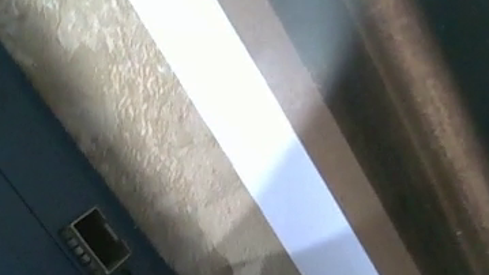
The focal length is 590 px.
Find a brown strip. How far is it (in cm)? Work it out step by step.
Position in the image: (421, 90)
Endpoints: (400, 157), (471, 124)
Size in pixels = sqrt((471 - 400)^2 + (157 - 124)^2) = 78 px
Actual size ≈ 1.4 cm
Distance = focal length * actual size / size in pixels = 590 * 1.4 / 78 = 10.6 cm
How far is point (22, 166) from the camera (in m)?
0.137
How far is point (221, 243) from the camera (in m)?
0.148
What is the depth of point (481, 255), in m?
0.115
